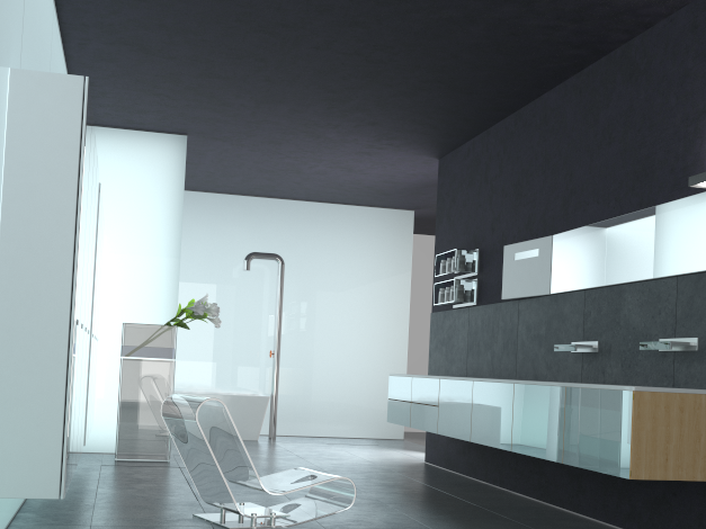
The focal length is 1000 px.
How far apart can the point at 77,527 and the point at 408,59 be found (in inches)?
187

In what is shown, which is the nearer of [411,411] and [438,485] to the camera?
[438,485]

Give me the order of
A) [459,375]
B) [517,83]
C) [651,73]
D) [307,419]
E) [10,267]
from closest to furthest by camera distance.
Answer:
[10,267] < [651,73] < [517,83] < [459,375] < [307,419]

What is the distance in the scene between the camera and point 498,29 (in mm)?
7872

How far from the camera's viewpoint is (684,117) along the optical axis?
7.07 metres

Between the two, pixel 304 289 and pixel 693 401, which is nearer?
pixel 693 401

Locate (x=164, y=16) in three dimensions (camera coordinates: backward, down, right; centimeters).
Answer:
(-797, -193, -147)

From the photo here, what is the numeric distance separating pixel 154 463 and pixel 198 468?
3994 mm

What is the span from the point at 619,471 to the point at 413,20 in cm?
376

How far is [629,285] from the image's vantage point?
7.56 meters

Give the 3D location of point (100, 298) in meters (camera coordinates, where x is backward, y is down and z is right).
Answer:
(-10.99, 0.38, -2.77)

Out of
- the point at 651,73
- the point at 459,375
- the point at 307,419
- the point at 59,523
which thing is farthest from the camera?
the point at 307,419

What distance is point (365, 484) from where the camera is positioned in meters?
9.54

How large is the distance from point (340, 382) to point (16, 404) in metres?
11.0

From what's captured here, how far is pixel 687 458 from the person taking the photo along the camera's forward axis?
19.6 ft

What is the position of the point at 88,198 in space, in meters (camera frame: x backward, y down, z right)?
(-6.11, -0.40, -1.60)

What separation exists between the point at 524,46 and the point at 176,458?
6009 millimetres

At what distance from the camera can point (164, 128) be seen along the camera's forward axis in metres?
11.7

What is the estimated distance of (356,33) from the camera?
8.11 m

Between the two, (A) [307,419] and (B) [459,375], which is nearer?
(B) [459,375]

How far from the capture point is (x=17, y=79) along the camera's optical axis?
5.26m

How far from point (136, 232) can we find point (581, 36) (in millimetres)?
5897

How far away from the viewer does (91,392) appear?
9.38m
